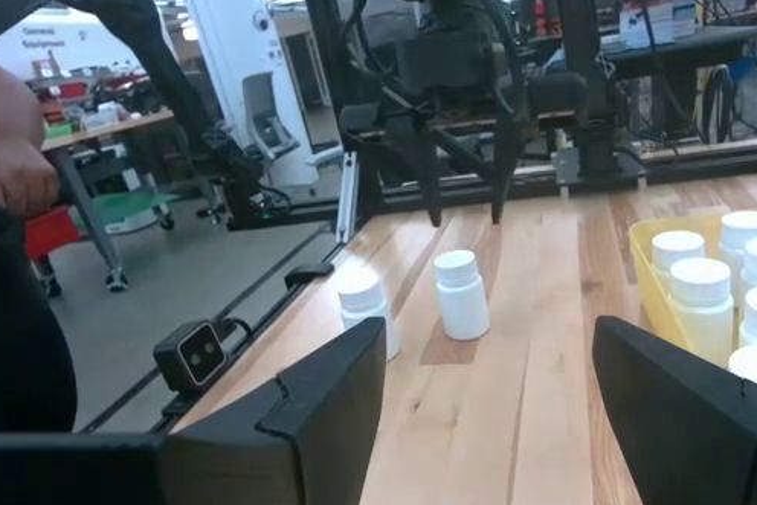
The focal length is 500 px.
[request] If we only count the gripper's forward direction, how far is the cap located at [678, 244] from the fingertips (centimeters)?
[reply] Approx. 24.2 cm.
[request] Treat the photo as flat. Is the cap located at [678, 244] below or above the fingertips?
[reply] Above.
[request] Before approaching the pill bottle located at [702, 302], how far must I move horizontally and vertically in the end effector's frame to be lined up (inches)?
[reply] Right 5.9 in / down 3.3 in.
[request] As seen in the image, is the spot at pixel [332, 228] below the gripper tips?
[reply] No.
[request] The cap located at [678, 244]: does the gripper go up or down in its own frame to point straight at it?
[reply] Down.
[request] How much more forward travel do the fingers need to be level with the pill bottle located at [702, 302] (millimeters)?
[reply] Approx. 184 mm.
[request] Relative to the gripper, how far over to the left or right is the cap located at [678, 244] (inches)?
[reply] Right 6.2 in.
